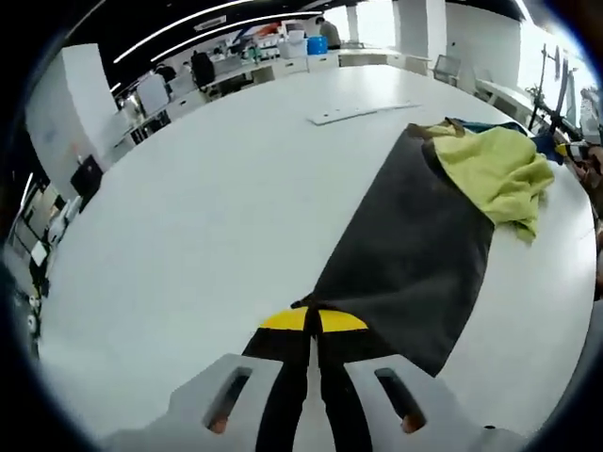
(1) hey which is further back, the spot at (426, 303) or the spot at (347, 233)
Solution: the spot at (347, 233)
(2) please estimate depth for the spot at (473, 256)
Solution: 0.128 m
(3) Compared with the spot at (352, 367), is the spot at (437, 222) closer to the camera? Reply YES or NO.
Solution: NO
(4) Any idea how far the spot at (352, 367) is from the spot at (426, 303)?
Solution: 0.090 m
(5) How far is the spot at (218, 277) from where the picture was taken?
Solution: 0.170 m
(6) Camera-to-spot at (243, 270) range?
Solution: 0.170 m
